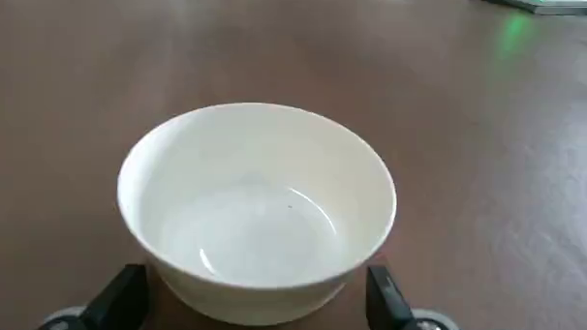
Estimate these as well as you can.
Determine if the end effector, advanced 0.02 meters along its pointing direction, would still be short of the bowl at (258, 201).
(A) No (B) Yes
B
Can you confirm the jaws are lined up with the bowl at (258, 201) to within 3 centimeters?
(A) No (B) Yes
B
